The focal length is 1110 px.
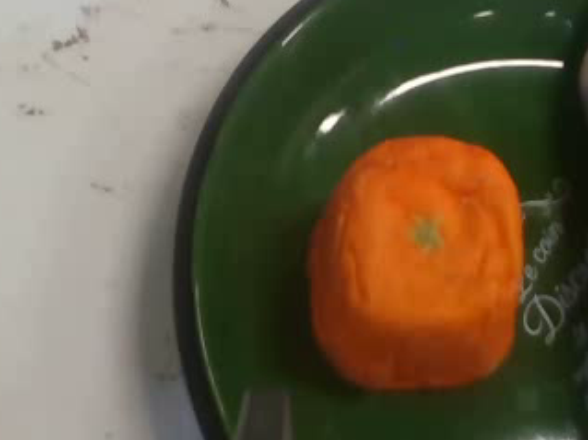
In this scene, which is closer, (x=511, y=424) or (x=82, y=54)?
(x=511, y=424)

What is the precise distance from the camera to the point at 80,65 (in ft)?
1.114

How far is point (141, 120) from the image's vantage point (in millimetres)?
335

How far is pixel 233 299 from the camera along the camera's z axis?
0.298 m

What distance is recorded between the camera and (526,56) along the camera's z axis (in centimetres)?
34.9

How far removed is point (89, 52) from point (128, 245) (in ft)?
0.210

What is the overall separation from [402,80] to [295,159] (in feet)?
0.145

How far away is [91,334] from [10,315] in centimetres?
2.2

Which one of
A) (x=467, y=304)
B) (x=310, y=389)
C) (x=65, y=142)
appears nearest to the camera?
(x=467, y=304)

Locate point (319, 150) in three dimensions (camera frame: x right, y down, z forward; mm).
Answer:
(8, -21, 330)

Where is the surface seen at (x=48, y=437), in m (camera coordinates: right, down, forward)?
(-0.065, 0.058, 0.298)

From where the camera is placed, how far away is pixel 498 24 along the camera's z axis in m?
0.347

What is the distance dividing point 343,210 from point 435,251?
26mm

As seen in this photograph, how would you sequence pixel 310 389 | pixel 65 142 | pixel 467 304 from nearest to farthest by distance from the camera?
1. pixel 467 304
2. pixel 310 389
3. pixel 65 142

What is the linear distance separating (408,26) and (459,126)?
0.112 feet

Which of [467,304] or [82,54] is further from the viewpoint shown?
[82,54]

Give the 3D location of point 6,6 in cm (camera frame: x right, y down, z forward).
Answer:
(-8.7, -6.5, 34.4)

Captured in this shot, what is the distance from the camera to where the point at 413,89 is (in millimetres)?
342

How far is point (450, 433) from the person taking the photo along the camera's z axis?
30.7cm

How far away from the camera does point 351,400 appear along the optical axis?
0.306m

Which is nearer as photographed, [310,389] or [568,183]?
[310,389]

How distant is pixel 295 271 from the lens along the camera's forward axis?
1.038 ft

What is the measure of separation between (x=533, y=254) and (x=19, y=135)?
155 mm
